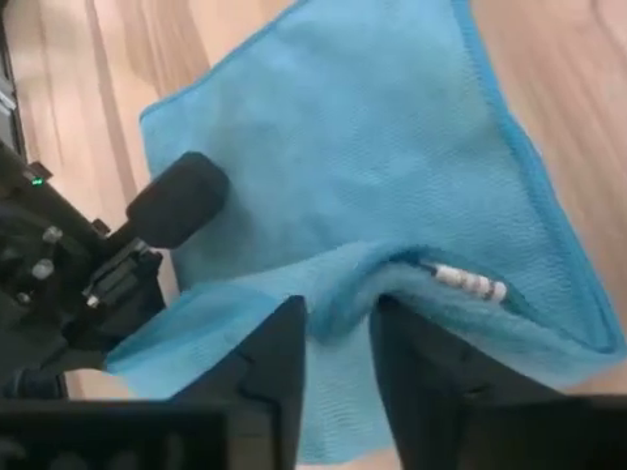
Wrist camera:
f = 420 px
Judging by eye, the spot at (124, 174) is 0.295 meters from the camera.
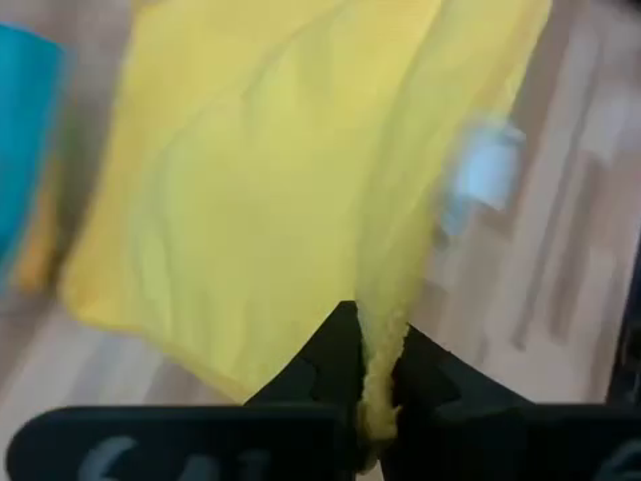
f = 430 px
Judging by eye, the spot at (8, 249) is 0.289 meters from the camera.
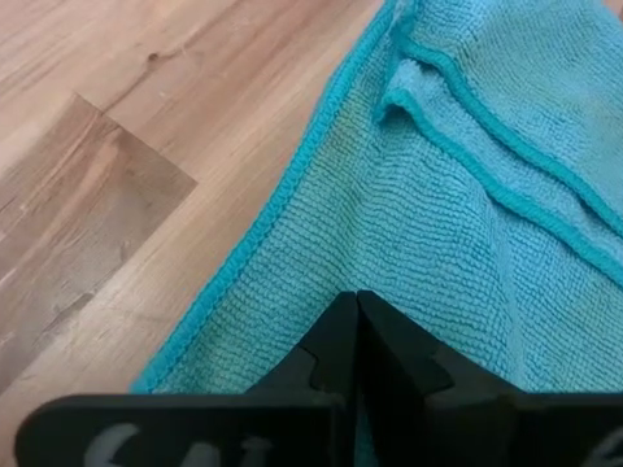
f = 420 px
Judging by eye, the spot at (107, 332) is 0.096 meters from the camera.
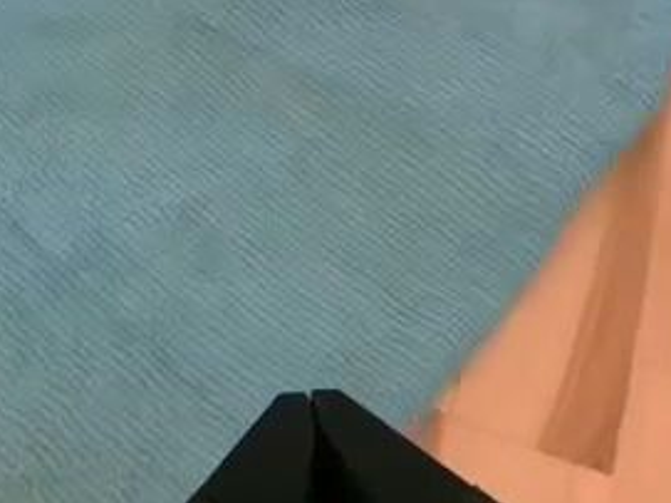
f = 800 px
Judging by eye, the spot at (68, 229) is 0.164 meters from the camera.
